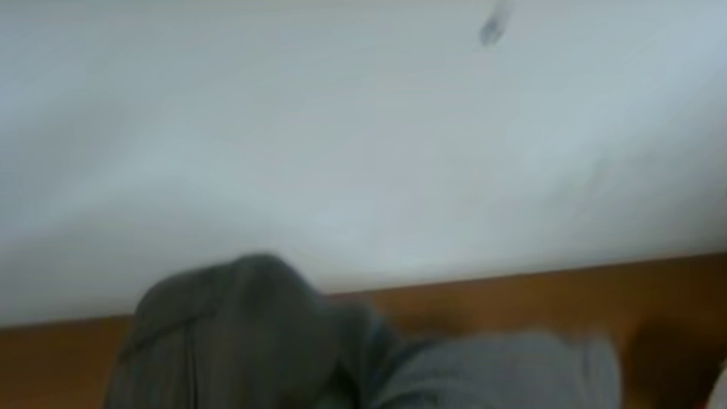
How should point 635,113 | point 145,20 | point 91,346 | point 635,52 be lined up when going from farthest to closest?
point 91,346, point 635,113, point 635,52, point 145,20

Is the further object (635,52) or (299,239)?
(299,239)

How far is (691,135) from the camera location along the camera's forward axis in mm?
474

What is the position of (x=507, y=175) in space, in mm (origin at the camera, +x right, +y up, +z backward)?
(142, 28, -479)

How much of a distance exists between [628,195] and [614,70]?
18.4 cm

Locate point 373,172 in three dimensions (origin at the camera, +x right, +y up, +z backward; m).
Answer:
(0.009, 0.029, -0.450)

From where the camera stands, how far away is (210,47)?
13.37 inches

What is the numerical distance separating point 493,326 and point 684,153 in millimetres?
272

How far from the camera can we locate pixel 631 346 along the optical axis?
55.5 cm

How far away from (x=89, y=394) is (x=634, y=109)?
59.2 cm

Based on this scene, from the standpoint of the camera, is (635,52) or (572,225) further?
(572,225)

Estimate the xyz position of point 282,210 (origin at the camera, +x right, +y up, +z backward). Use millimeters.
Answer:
(-77, -6, -471)

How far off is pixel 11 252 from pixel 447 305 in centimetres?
45.1

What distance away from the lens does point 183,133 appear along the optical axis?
38.9cm

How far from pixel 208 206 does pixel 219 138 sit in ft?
0.266

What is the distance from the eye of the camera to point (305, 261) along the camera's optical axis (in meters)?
0.536

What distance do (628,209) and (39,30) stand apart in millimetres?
573

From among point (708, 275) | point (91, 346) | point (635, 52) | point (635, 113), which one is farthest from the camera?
point (708, 275)

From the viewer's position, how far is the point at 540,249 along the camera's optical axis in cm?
58.5

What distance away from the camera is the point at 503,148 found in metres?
0.451

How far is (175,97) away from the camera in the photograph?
0.364 metres

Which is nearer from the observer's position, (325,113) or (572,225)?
(325,113)

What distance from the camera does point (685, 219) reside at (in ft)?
1.914
